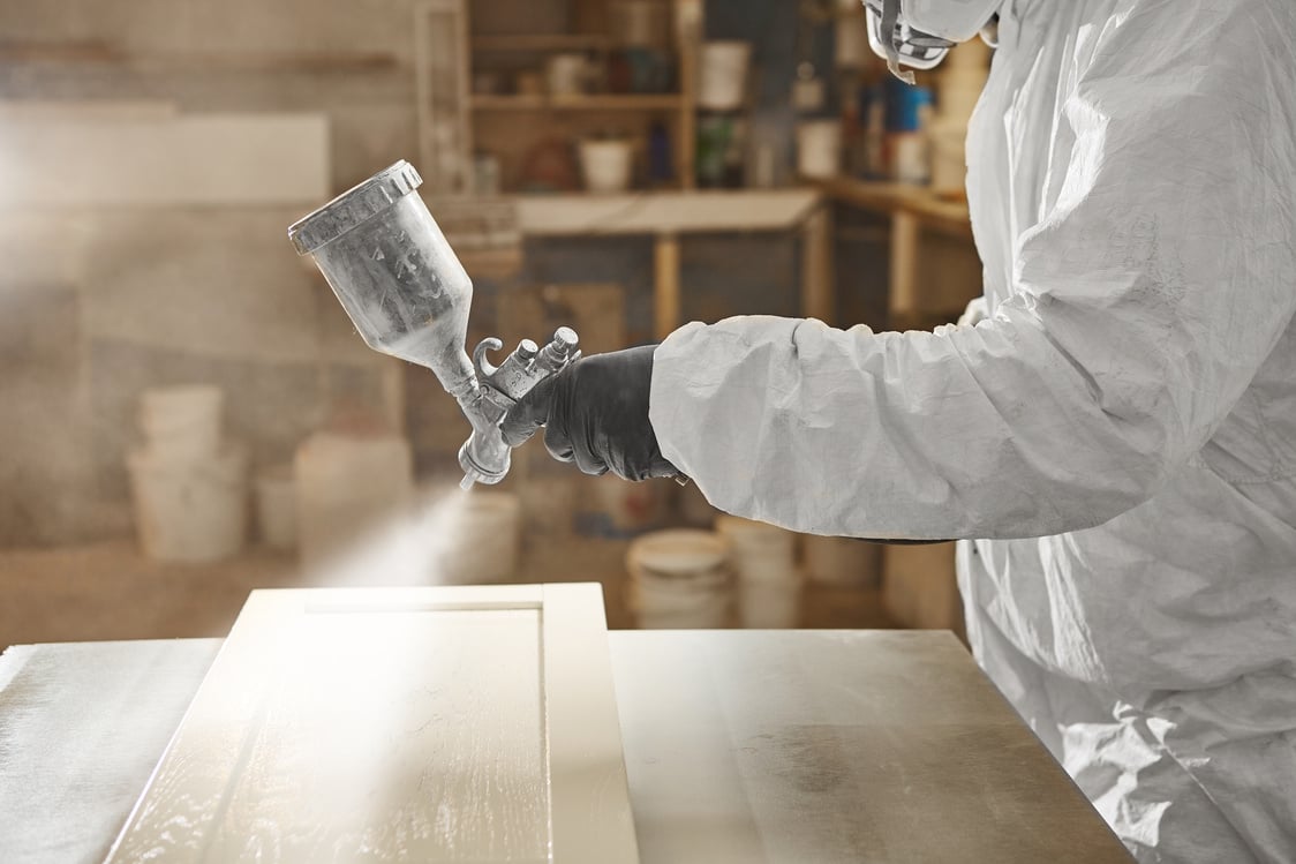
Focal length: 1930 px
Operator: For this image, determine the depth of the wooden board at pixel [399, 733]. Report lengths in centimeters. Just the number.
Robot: 163.7
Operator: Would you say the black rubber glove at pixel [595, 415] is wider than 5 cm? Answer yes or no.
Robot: Yes
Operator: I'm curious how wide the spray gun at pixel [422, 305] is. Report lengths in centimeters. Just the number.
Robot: 9.9
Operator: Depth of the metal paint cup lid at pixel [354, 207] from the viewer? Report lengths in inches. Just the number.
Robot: 61.0
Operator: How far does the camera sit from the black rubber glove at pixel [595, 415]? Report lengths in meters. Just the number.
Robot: 1.588
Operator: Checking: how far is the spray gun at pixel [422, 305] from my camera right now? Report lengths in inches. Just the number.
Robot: 62.6
